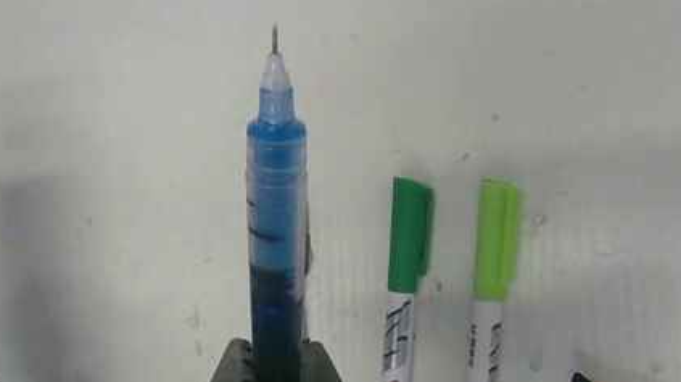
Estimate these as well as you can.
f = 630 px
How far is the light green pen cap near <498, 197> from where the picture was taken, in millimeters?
210 millimeters
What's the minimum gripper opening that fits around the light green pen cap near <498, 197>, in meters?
0.013 meters
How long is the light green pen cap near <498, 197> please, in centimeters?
4.0 centimeters
